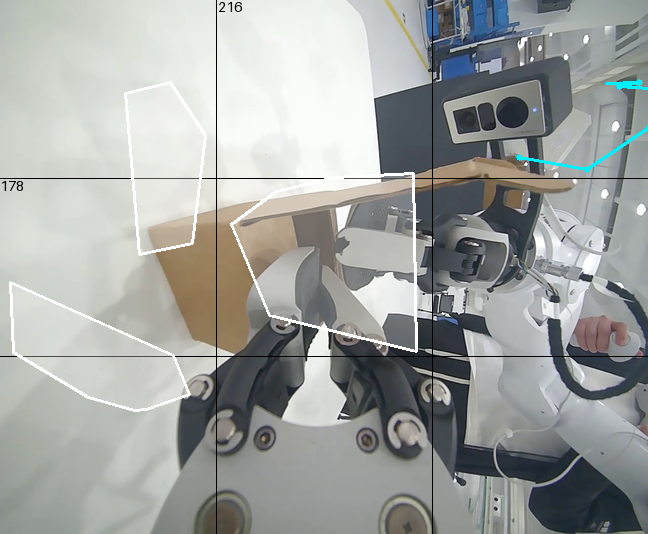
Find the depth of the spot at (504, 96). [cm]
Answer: 12.7
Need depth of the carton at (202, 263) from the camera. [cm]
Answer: 12.4
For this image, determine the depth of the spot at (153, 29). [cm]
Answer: 12.6
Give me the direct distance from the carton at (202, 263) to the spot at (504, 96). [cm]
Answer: 19.0
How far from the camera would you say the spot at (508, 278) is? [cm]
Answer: 19.2
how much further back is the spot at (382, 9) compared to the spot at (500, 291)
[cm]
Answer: 227.0
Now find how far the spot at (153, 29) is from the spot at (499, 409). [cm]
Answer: 80.6
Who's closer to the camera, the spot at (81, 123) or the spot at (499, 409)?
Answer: spot at (81, 123)
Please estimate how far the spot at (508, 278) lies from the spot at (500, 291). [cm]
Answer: 2.3
